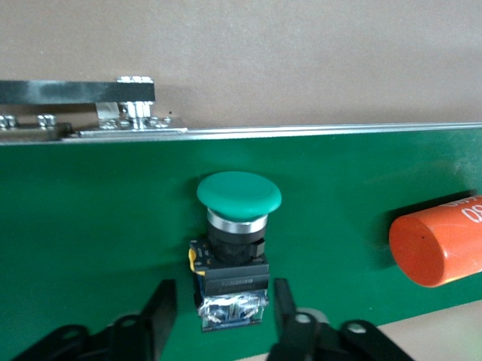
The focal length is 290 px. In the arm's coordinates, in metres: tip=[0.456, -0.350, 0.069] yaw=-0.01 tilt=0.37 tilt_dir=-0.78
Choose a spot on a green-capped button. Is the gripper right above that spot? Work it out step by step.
Green-capped button: pixel (239, 192)
Where the gripper would land: (225, 293)
Offset right in the picture ≈ 0.007 m
Offset up in the picture ≈ 0.064 m
Picture right, in the arm's axes = (cos(yaw), sin(yaw)) = (cos(-0.01), sin(-0.01)) = (1.000, -0.010)
Picture up, in the arm's axes = (-sin(yaw), cos(yaw)) = (0.010, 1.000)
Move = offset right · picture right + offset up · picture up = 0.007 · (1.000, -0.010) + 0.064 · (0.010, 1.000) = (0.008, 0.064) m
New position = tip + move = (0.456, -0.350) + (0.008, 0.064) = (0.464, -0.286) m
Length of the move = √(0.008² + 0.064²) = 0.064 m
Lined up (within 0.02 m)? 0.064 ≥ 0.02, so no
